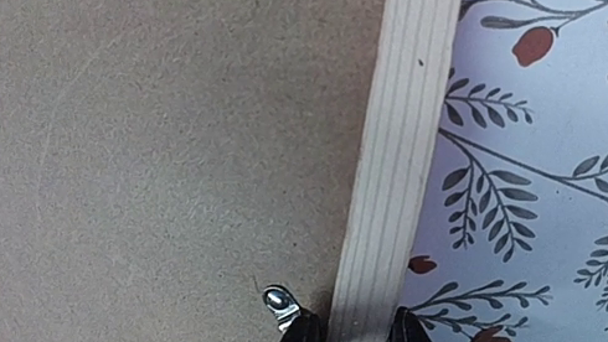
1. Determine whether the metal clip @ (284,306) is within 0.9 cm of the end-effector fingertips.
no
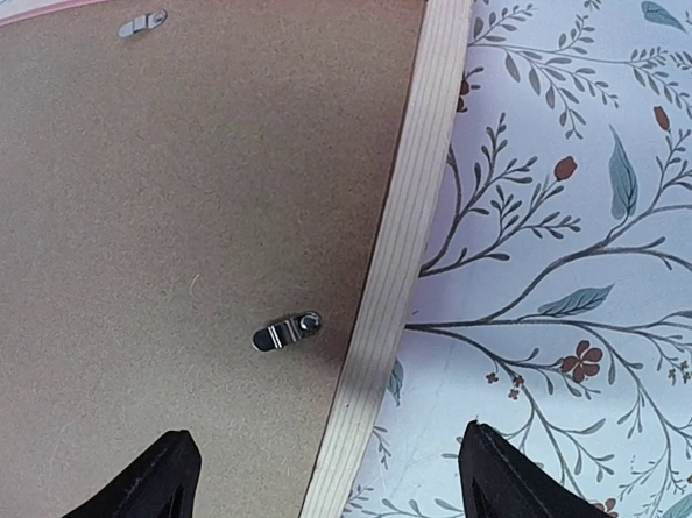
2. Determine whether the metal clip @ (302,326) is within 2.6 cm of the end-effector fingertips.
no
